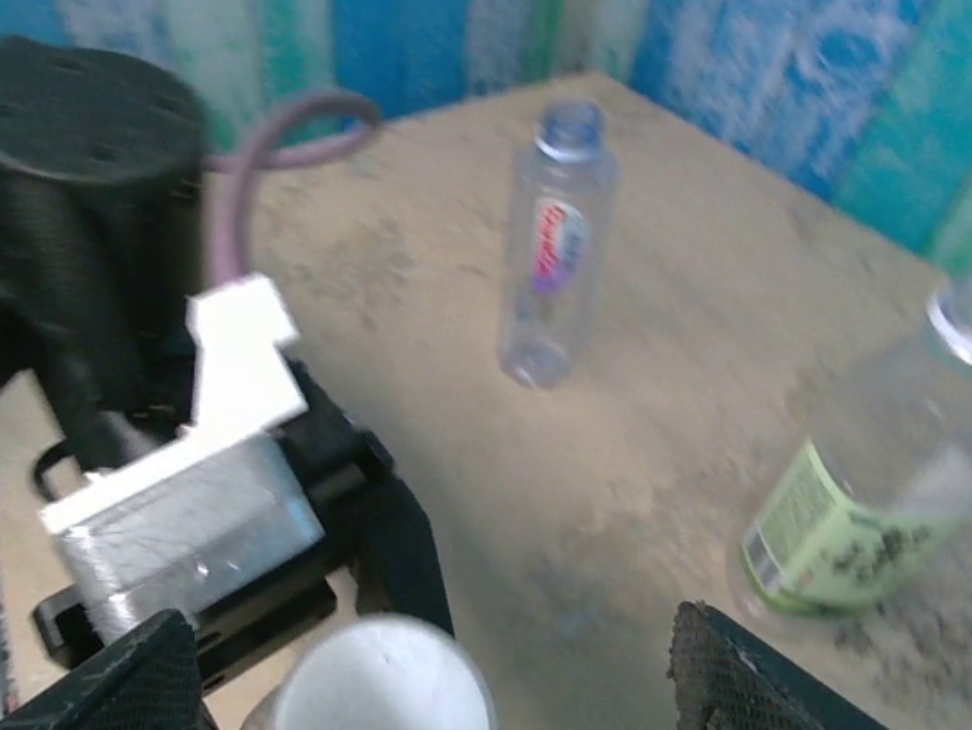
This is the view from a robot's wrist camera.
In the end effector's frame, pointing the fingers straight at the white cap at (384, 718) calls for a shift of 0.3 inches left and 1.1 inches down.
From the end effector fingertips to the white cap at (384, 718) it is 1.2 inches.
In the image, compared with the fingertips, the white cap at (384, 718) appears lower.
